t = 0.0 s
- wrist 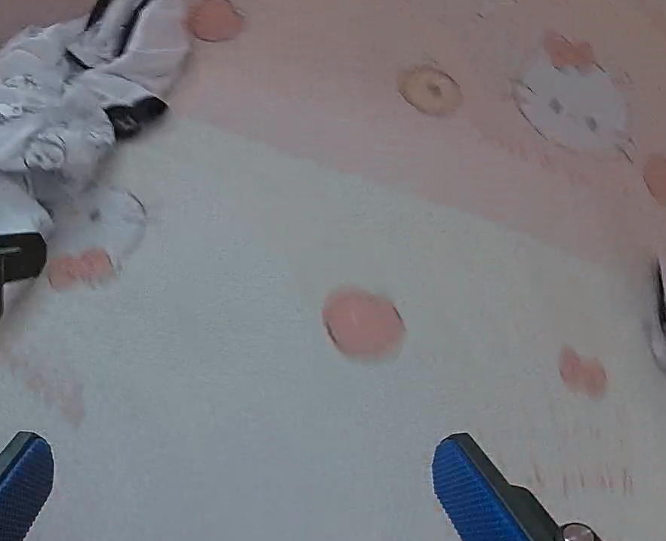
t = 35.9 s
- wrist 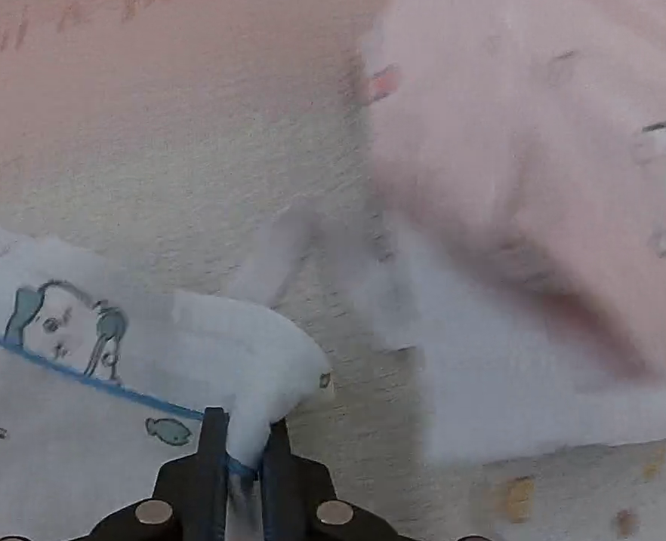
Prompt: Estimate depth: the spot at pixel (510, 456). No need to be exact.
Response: 11 cm.

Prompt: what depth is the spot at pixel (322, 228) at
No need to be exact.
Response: 13 cm.

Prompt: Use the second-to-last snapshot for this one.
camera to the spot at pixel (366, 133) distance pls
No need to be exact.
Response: 50 cm.

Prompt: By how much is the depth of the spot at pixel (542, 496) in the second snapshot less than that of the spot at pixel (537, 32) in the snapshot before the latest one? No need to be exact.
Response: 40 cm.

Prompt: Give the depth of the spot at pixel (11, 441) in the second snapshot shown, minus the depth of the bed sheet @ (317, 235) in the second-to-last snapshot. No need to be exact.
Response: -30 cm.

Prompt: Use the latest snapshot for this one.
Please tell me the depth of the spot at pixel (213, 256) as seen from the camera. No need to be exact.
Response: 12 cm.

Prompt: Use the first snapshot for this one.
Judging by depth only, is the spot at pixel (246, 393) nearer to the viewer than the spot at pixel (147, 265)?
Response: Yes.

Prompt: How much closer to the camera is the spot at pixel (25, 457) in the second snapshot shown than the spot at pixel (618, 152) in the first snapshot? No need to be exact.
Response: 46 cm.

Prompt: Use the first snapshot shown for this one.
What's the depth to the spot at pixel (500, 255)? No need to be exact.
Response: 43 cm.

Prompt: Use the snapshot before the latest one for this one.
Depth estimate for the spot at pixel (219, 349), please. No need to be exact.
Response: 31 cm.

